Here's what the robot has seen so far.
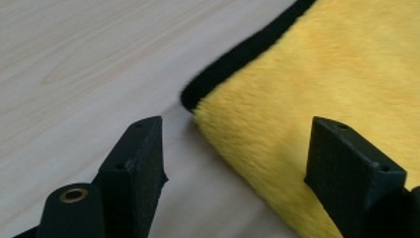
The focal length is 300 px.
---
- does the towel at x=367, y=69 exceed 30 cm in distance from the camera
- no
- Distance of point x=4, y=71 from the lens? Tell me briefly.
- Close to 14.7 cm.
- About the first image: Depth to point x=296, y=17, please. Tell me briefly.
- Approximately 16.3 cm.
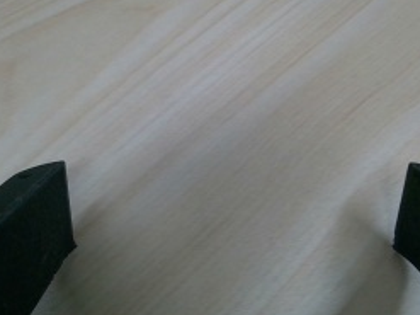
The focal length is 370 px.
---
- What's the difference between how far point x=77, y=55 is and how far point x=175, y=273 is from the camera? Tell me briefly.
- Point x=77, y=55 is farther by 2.7 cm.
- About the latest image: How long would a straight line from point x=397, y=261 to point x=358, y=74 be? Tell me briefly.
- ~6.1 cm
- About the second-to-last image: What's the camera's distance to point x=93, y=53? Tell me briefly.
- About 15.7 cm from the camera.
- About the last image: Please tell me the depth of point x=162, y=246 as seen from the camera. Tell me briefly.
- 9.9 cm.
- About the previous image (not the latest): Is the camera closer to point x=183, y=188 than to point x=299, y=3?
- yes
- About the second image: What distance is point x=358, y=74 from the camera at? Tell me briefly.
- 12.5 cm.
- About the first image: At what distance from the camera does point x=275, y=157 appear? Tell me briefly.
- It's roughly 11.5 cm from the lens.
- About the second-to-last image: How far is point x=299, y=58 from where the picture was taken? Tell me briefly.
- 14.9 cm from the camera.
